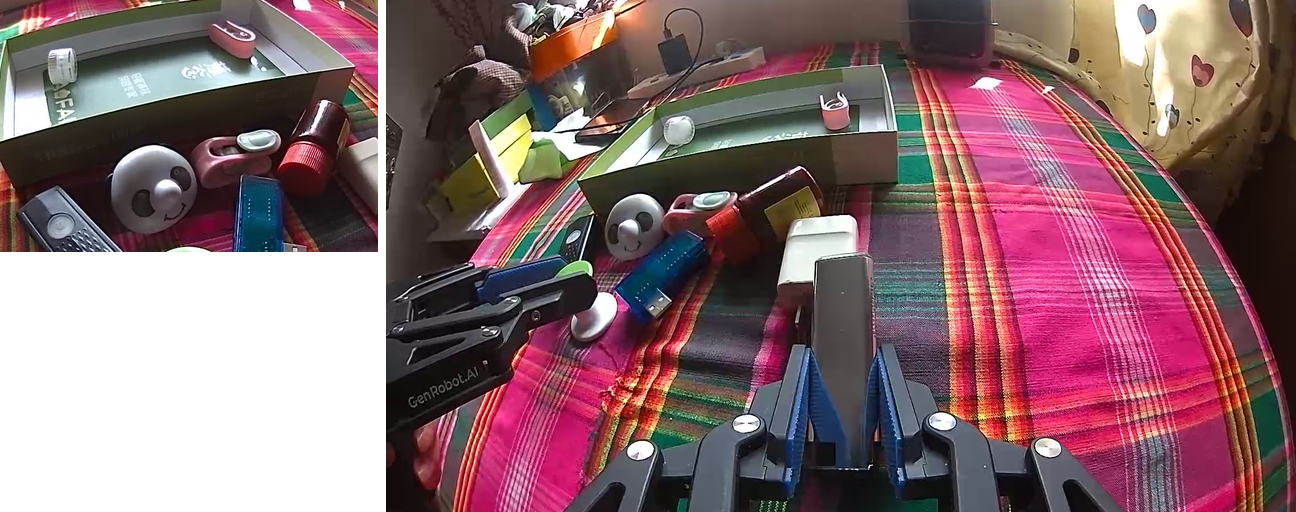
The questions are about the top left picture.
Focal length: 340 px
the panda disc at (153, 189) real width	4.4 cm
distance from the white roll at (62, 65) to the panda disc at (153, 189)	14.4 cm
depth to the white roll at (62, 65)	23.8 cm
the pink clip at (233, 39) depth from viewpoint	27.5 cm
